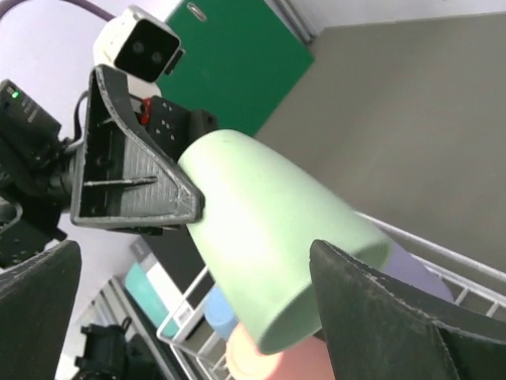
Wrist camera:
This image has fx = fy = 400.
Operator: To reach the dish rack at (483, 289) from the image centre, should the gripper move away from or towards the image's left edge?
[a] towards
[b] away from
Robot: b
Operator: In OpenGL-style texture coordinates with v = 0 at the bottom of the image, which has the greater v, the green cup at (267, 211) or the blue cup at (219, 314)?
[a] the blue cup
[b] the green cup
Robot: b
